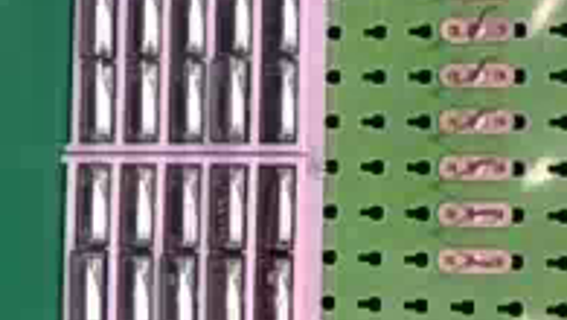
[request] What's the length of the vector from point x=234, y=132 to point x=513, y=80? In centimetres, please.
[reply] 31.8 cm
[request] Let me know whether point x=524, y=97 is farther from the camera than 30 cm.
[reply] yes
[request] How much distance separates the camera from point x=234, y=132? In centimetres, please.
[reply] 55.2 cm
